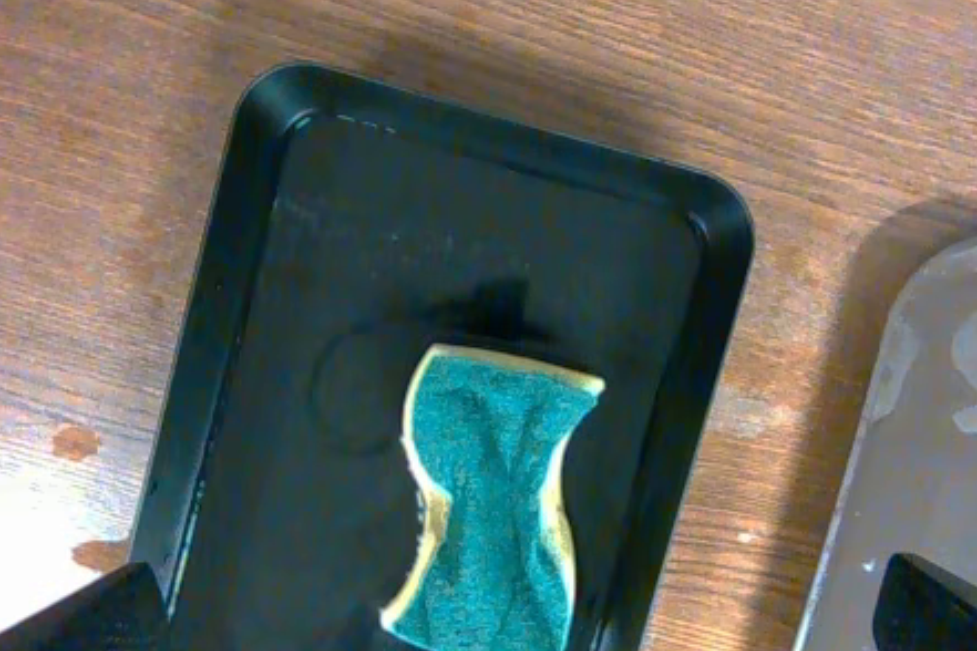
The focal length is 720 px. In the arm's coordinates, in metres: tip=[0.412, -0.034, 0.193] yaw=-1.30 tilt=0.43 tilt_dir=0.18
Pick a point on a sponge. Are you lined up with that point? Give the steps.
Sponge: at (497, 406)
Going straight down, the gripper lands at: (504, 425)
Error right in the image ≈ -0.003 m
Error up in the image ≈ 0.007 m
Image right, in the arm's axes = (cos(yaw), sin(yaw)) = (cos(-1.30), sin(-1.30)) = (0.267, -0.964)
Image up, in the arm's axes = (-sin(yaw), cos(yaw)) = (0.964, 0.267)
Move = error right · image right + error up · image up = -0.003 · (0.267, -0.964) + 0.007 · (0.964, 0.267) = (0.006, 0.005) m
New position = tip + move = (0.412, -0.034) + (0.006, 0.005) = (0.418, -0.029) m
Distance to move = √(0.006² + 0.005²) = 0.008 m
Lined up (within 0.02 m)? 0.008 < 0.02, so yes
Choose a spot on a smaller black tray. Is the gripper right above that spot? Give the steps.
Smaller black tray: at (424, 222)
Going straight down, the gripper lands at: (504, 425)
Error right in the image ≈ -0.033 m
Error up in the image ≈ 0.078 m
Image right, in the arm's axes = (cos(yaw), sin(yaw)) = (cos(-1.30), sin(-1.30)) = (0.267, -0.964)
Image up, in the arm's axes = (-sin(yaw), cos(yaw)) = (0.964, 0.267)
Move = error right · image right + error up · image up = -0.033 · (0.267, -0.964) + 0.078 · (0.964, 0.267) = (0.066, 0.053) m
New position = tip + move = (0.412, -0.034) + (0.066, 0.053) = (0.478, 0.019) m
Distance to move = √(0.066² + 0.053²) = 0.085 m
Lined up (within 0.02 m)? 0.085 ≥ 0.02, so no
